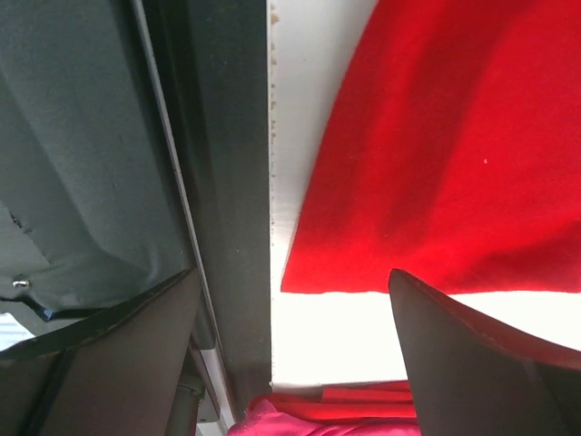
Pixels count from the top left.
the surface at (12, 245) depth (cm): 13.7
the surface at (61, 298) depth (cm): 16.6
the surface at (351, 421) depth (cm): 29.7
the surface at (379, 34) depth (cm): 9.4
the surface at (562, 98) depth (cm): 11.3
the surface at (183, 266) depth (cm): 16.1
